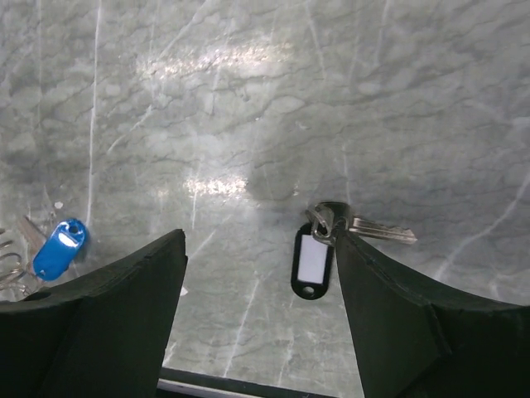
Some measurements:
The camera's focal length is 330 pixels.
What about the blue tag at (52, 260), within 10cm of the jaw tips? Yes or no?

No

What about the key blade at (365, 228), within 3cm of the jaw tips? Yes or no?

No

